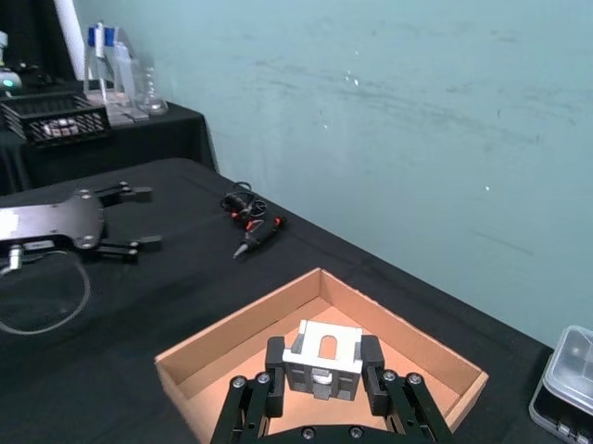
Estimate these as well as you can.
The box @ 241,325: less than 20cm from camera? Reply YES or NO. NO
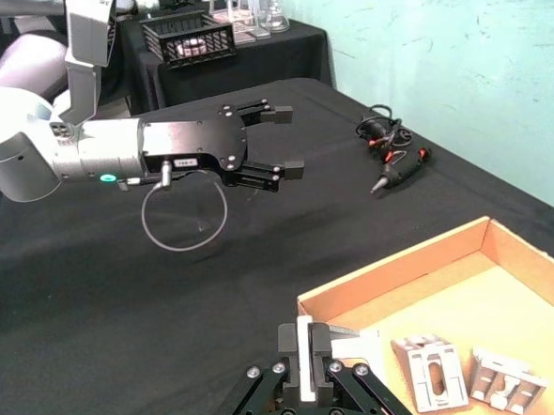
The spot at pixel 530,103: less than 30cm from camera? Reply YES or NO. NO
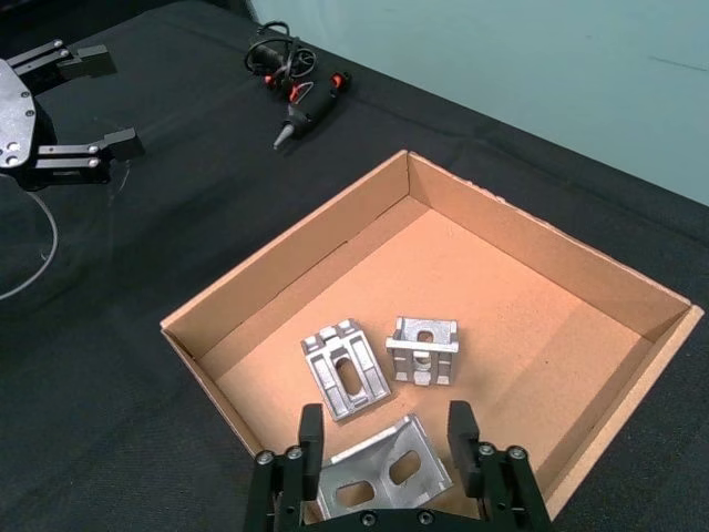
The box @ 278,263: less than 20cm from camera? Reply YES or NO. NO
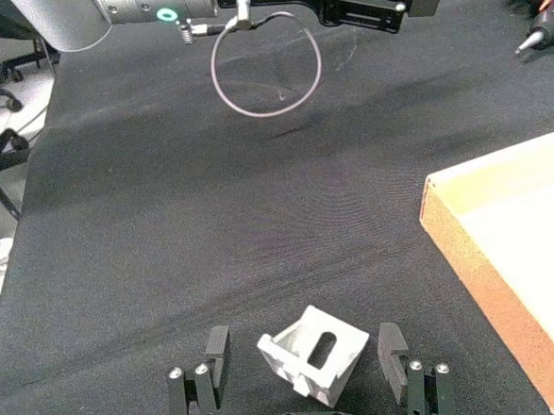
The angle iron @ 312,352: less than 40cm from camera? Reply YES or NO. YES
